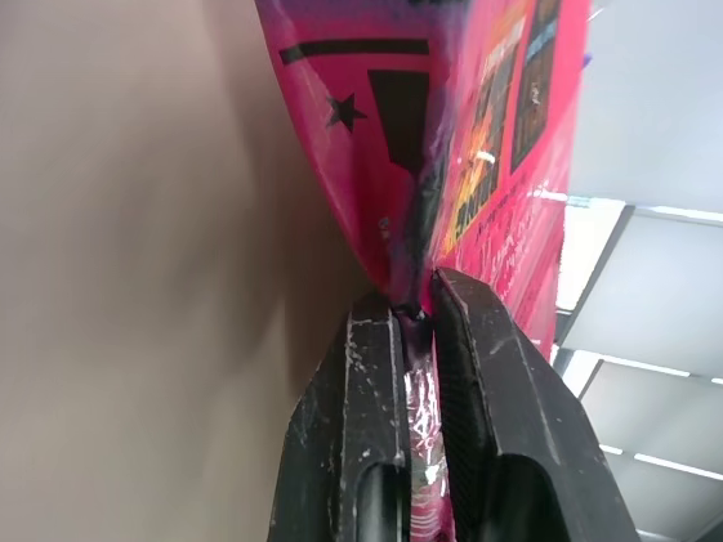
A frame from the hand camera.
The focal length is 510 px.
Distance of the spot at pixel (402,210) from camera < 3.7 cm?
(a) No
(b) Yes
a
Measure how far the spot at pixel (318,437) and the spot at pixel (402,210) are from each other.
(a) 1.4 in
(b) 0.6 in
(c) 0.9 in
a
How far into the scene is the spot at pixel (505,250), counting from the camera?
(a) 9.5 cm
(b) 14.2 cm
b
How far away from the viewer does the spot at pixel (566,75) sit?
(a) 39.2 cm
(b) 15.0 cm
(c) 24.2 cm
b
